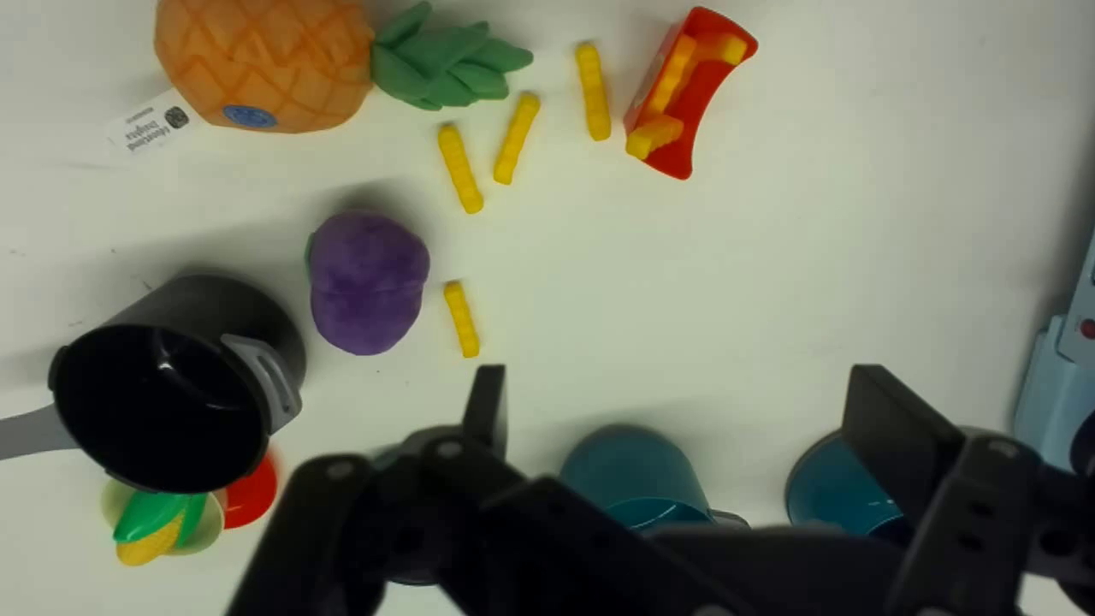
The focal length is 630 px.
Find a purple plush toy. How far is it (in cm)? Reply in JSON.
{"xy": [367, 283], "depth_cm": 35.2}
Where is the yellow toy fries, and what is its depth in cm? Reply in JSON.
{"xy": [517, 139], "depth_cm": 36.8}
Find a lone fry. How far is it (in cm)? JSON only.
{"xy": [462, 320], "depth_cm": 42.1}
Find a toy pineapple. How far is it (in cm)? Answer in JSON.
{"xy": [266, 61], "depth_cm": 27.9}
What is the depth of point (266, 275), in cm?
40.6
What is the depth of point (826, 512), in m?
0.466
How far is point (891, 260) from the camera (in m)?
0.430
